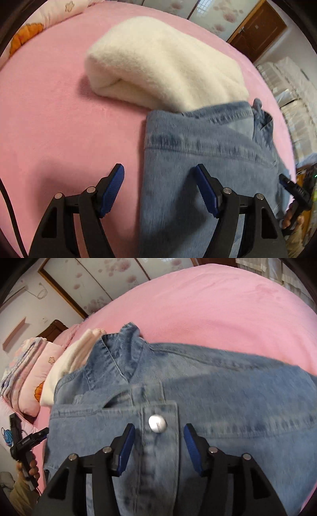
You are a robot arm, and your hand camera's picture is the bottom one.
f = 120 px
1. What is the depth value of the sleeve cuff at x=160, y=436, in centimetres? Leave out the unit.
11.7
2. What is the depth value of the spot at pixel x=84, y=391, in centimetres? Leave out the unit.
22.3
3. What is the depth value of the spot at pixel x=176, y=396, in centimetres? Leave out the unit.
13.3
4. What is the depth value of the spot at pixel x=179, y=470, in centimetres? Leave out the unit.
9.7
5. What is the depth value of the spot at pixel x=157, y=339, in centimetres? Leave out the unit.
20.1
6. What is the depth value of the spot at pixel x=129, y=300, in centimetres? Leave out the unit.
53.7
